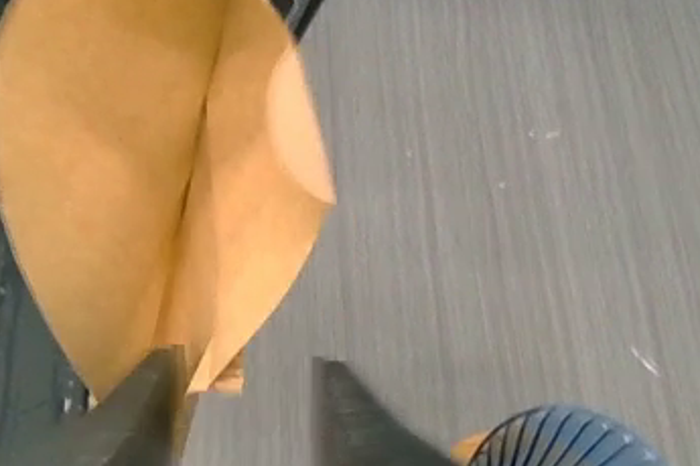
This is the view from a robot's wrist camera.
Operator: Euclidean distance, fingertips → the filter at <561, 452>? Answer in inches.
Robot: 9.2 inches
